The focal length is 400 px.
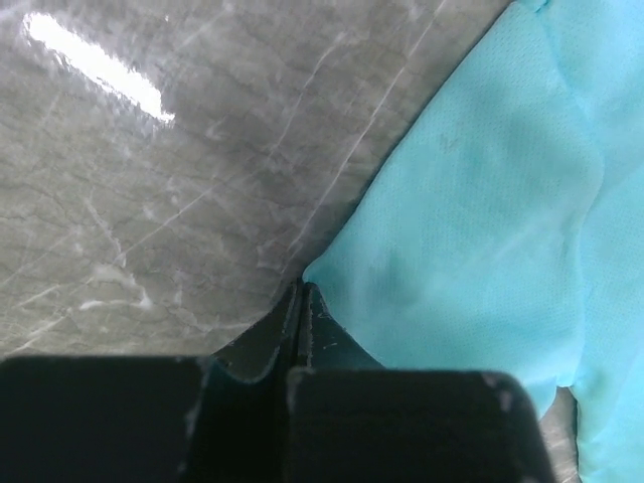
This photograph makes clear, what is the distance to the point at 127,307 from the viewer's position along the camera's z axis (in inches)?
5.65

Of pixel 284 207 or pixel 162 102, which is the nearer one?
pixel 162 102

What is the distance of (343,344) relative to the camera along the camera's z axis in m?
0.087

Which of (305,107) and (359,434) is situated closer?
(359,434)

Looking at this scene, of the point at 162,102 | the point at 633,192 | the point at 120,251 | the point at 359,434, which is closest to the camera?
the point at 359,434

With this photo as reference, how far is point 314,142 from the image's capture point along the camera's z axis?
0.125 m

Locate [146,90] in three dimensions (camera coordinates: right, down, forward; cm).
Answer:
(-4.8, -4.3, 10.8)

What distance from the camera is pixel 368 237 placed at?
0.143 m

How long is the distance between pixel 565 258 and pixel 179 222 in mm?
151

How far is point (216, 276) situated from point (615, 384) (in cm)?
20.8

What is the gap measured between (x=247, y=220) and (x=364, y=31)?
0.225 ft

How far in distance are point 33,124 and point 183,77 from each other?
0.043 meters

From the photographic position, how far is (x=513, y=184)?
0.449ft

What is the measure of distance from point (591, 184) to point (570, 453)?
8.67 inches

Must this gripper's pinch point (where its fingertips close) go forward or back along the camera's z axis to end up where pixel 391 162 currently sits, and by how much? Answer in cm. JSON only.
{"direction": "back", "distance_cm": 1.9}

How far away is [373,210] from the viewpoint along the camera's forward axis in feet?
0.451

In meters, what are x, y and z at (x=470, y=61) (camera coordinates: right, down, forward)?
(0.045, -0.055, 0.118)

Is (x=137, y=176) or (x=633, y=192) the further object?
(x=633, y=192)

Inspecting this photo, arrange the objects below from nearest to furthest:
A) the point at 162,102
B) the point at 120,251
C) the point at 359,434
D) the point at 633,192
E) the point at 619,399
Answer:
1. the point at 359,434
2. the point at 162,102
3. the point at 120,251
4. the point at 633,192
5. the point at 619,399

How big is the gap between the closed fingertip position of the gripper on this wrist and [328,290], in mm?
9

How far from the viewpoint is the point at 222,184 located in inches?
4.98

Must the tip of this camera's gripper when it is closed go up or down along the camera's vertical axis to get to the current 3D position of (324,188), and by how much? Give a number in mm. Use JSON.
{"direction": "up", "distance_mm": 36}

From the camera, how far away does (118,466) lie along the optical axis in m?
0.029

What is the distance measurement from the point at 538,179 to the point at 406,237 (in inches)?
1.96

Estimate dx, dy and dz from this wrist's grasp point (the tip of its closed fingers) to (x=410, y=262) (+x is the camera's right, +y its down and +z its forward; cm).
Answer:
(4.0, -1.1, 0.1)

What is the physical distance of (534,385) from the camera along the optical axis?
0.190m

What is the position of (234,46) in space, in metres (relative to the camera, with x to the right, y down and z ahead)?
(-0.023, -0.054, 0.107)
